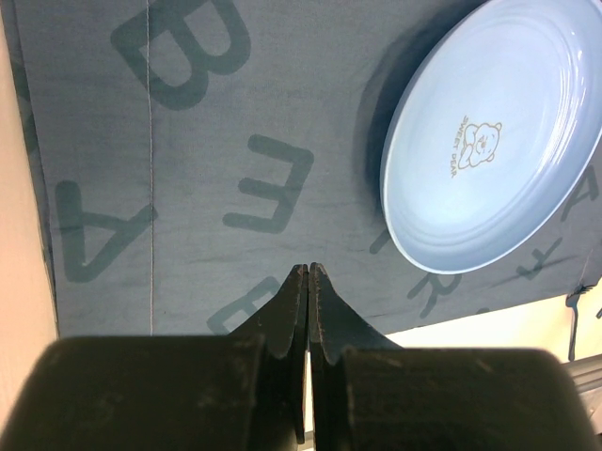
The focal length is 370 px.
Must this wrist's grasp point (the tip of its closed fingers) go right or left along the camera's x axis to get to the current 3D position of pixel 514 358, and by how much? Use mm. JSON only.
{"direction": "right", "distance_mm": 18}

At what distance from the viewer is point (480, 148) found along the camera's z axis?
271mm

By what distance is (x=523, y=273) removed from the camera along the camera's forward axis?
38.7cm

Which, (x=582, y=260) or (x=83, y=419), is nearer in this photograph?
(x=83, y=419)

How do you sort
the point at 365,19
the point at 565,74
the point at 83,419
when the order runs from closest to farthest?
the point at 83,419 → the point at 365,19 → the point at 565,74

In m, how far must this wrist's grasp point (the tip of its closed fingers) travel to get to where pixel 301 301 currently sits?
0.045

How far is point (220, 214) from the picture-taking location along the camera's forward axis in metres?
0.214

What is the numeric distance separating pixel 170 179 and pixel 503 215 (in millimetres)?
271

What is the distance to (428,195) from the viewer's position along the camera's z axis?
10.74 inches

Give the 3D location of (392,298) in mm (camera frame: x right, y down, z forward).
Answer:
(75, 62, 315)

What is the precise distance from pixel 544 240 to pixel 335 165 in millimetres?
274

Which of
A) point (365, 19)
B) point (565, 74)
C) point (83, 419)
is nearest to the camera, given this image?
point (83, 419)

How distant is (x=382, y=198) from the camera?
0.229 m

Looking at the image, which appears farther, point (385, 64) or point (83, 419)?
point (385, 64)

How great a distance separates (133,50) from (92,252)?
4.11 inches

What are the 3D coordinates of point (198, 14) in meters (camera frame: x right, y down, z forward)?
(-0.048, -0.095, 0.164)

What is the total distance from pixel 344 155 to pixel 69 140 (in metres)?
0.147

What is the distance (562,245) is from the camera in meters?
0.395

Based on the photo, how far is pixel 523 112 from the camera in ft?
0.889

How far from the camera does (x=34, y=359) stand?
0.688 feet

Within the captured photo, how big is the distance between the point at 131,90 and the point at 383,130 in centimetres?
14.4

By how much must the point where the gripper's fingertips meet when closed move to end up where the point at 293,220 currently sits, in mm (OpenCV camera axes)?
(-9, -23, 87)

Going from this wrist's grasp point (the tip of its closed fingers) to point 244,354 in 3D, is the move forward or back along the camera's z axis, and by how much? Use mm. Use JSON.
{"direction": "back", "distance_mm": 115}

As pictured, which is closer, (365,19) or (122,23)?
(122,23)

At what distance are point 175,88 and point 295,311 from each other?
13.2cm

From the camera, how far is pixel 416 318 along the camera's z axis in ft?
1.125

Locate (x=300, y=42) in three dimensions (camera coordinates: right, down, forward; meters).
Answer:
(-0.003, -0.094, 0.187)
